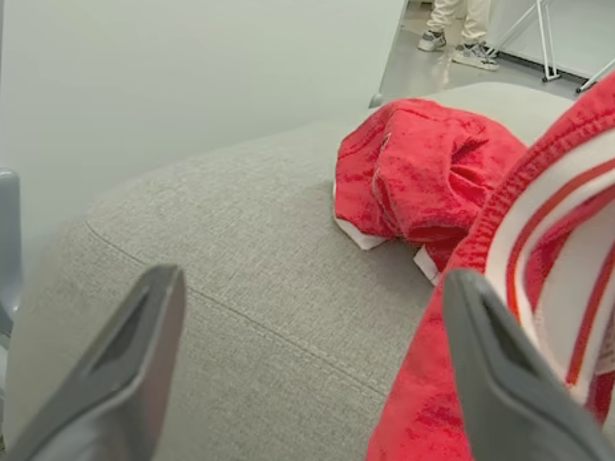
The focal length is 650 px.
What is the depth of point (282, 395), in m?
0.361
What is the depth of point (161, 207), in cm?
45.1
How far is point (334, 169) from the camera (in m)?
0.534
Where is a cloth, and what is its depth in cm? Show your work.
Pixel: (427, 158)
Opposite edges: (364, 247), (458, 110)
Size in pixels = √((458 - 364)² + (247 - 110)²) = 166 px
True size ≈ 10.6 cm
Distance = focal length × true size / size in pixels = 650 × 10.6 / 166 = 41.5 cm
